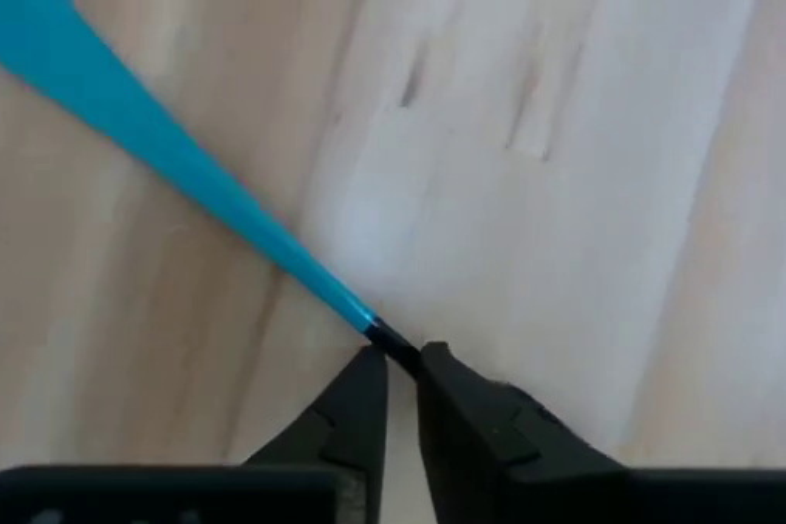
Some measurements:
**Question:** the move, not forward, that aims the claw at the teal handle? Answer in a sentence.
**Answer:** The sideways and vertical offset from the gripper's axis to the teal handle is 59 mm to the left and 64 mm up.

